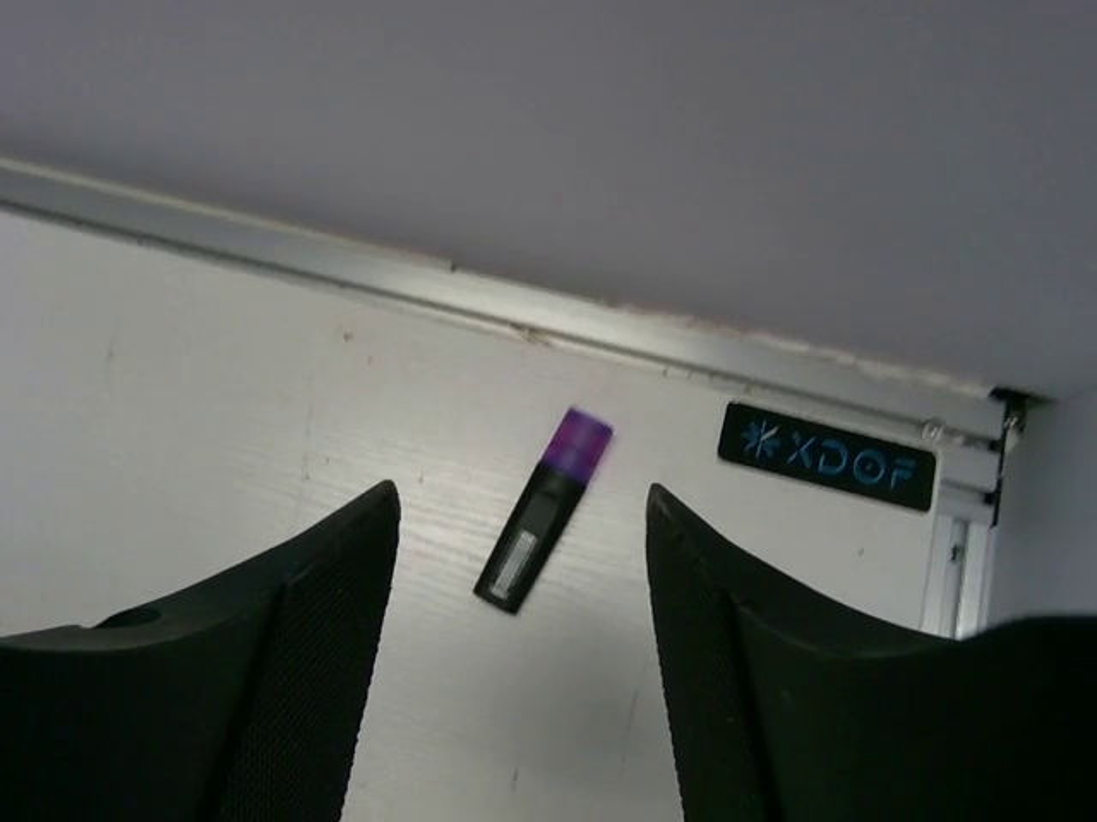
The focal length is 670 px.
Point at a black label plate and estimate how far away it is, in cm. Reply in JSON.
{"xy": [828, 456], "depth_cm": 34.9}
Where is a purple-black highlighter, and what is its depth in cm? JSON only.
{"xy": [545, 535], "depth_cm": 33.5}
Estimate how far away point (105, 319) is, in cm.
37.7
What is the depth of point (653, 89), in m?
0.221
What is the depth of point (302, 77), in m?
0.264
